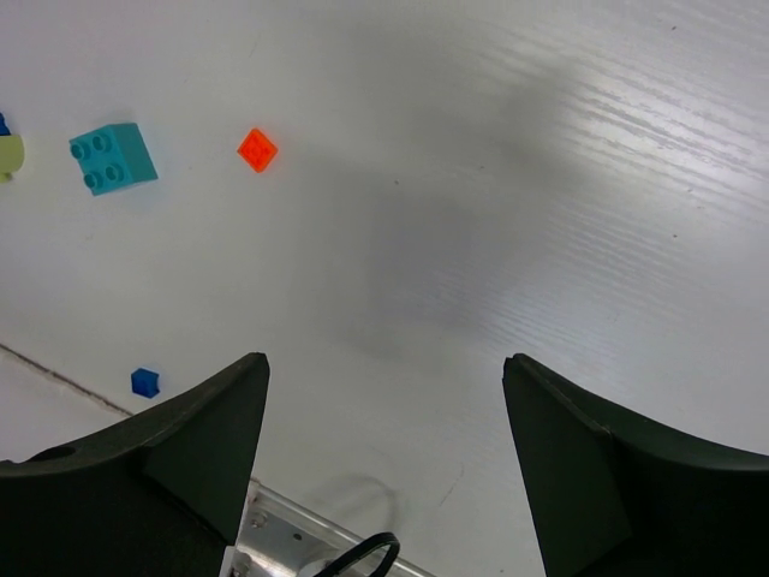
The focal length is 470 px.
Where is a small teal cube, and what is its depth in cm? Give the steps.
Position in the image: (113, 159)
Edges: (82, 171), (144, 146)
Apparent size = sqrt((144 - 82)^2 + (171 - 146)^2) = 67 px
True size ≈ 3.6 cm
Distance from the camera = focal length * true size / apparent size = 470 * 3.6 / 67 = 25.3 cm
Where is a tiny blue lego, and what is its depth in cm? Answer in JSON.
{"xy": [142, 378], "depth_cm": 31.8}
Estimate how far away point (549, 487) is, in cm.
10.9
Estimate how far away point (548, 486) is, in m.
0.11
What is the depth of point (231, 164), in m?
0.25
